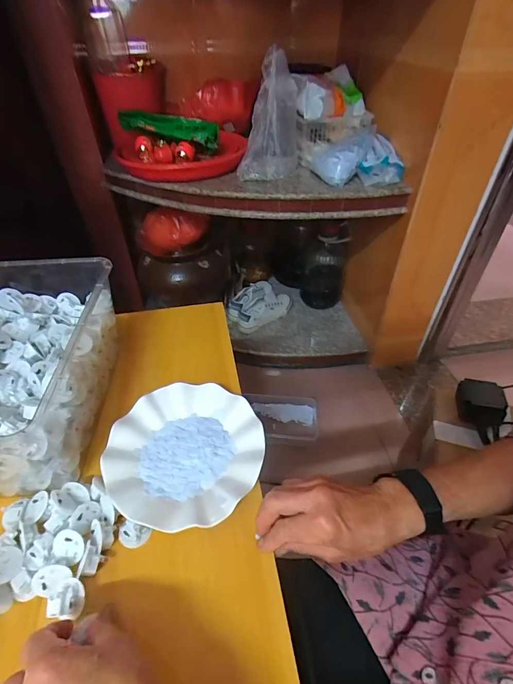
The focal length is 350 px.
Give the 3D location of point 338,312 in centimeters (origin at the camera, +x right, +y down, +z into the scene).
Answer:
(31.4, -11.4, 136.1)

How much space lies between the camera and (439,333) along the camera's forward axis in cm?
115.7

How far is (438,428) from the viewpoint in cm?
69.6

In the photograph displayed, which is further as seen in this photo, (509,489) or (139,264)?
(139,264)

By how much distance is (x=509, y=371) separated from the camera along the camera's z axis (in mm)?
1220

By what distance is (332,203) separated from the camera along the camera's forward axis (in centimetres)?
83.6

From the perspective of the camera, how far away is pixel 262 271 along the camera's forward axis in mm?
1474

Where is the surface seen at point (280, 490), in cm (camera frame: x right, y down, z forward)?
(2.3, 14.5, 34.5)

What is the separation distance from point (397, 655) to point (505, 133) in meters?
0.917

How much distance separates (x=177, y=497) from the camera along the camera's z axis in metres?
0.389

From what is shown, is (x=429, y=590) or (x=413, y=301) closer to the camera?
(x=429, y=590)

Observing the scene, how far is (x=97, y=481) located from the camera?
15.19 inches

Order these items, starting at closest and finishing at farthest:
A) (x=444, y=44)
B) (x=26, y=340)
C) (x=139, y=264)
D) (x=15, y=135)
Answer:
(x=26, y=340) → (x=444, y=44) → (x=15, y=135) → (x=139, y=264)

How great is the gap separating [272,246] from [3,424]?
46.49 inches

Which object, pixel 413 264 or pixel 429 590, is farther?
pixel 413 264

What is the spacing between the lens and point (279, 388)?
4.021 feet

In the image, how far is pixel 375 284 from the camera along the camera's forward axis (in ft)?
4.220

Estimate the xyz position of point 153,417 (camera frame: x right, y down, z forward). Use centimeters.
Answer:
(-13.4, 9.8, 46.0)

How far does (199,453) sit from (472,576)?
30.0 cm

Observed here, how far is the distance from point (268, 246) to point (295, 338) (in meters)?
0.403

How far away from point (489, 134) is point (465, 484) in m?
0.734

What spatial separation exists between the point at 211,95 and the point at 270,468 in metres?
1.056

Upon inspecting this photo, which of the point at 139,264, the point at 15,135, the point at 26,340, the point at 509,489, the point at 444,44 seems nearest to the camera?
the point at 509,489
